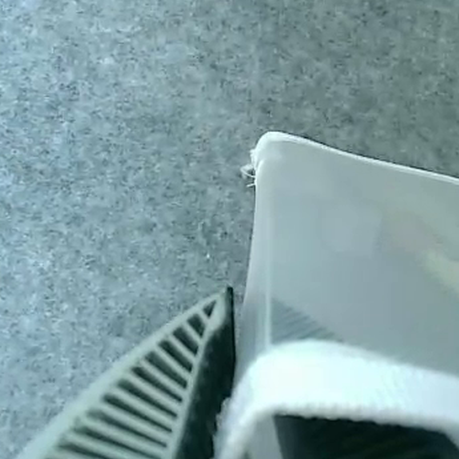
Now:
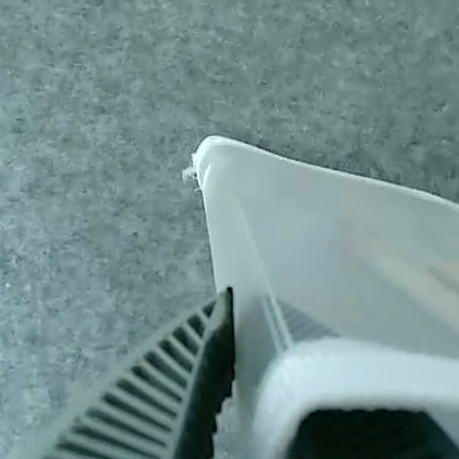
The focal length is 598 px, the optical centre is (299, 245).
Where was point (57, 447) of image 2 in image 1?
on the gripper
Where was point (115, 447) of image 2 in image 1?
on the gripper
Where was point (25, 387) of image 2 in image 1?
hidden
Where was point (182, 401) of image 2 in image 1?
on the gripper
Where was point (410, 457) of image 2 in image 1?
on the gripper
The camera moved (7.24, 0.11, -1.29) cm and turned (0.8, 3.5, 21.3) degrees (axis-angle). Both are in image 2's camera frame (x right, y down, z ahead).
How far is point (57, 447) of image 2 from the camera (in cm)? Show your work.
In image 1: it moves with the camera, so can't triangulate
Depth by eye ≈ 8.8 cm
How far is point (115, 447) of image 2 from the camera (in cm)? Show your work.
In image 1: it moves with the camera, so can't triangulate
Depth by eye ≈ 8.9 cm
